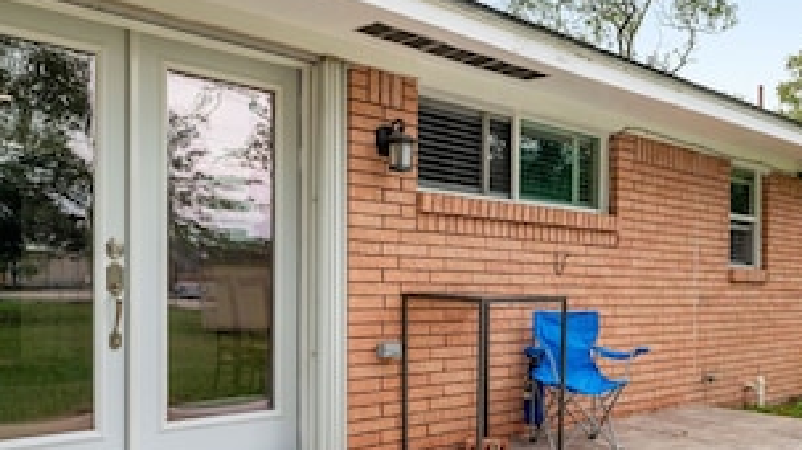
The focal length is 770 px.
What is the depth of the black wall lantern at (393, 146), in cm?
421.9
